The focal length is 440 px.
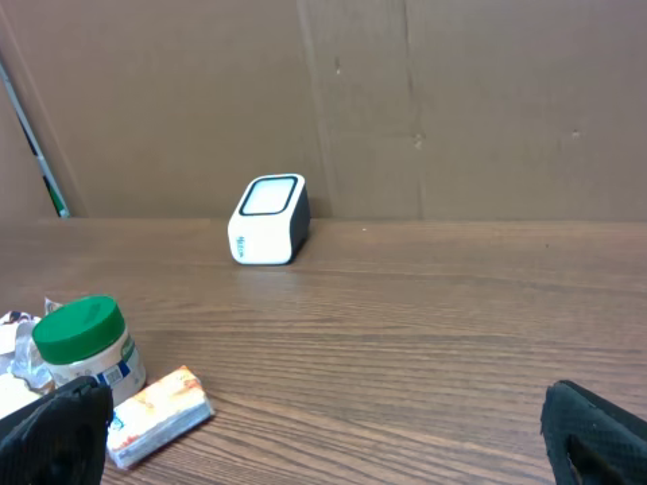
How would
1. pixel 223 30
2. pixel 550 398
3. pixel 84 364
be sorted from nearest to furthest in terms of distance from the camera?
pixel 550 398, pixel 84 364, pixel 223 30

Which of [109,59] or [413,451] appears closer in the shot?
[413,451]

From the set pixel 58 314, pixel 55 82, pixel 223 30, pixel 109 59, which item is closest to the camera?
pixel 58 314

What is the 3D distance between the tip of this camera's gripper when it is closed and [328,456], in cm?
23.7

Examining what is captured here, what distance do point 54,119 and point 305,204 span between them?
639 millimetres

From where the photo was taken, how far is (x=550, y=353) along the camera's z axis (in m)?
0.35

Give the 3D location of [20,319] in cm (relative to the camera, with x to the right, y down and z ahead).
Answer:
(-31.8, 8.2, 46.6)

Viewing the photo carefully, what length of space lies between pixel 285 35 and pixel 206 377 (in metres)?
0.46

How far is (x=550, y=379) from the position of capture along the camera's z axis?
12.91 inches

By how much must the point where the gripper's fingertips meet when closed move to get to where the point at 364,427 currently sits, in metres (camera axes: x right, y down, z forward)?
(0.028, 0.102, 0.225)

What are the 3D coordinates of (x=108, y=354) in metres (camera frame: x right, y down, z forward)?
(-0.176, 0.092, 0.362)

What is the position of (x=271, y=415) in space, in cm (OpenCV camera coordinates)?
(-4.1, 13.7, 34.6)

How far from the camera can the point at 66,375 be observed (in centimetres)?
35.3

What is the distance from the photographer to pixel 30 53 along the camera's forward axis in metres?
0.85

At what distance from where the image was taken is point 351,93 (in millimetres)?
602

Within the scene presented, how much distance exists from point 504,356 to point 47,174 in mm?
1058

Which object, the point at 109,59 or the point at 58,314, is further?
the point at 109,59

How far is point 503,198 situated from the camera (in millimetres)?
579

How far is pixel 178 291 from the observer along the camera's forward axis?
0.56 meters

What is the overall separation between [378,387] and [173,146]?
61.8 centimetres

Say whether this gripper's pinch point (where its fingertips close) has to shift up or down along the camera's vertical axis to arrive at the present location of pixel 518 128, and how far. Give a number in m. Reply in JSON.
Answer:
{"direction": "up", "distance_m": 0.175}

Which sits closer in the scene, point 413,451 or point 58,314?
point 413,451

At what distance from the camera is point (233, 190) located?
2.559 ft

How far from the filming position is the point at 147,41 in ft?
2.35

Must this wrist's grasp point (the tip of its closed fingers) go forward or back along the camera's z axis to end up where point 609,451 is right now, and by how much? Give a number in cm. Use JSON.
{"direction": "back", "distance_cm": 2.2}

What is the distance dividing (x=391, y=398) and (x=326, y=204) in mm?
411

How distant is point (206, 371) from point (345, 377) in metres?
0.13
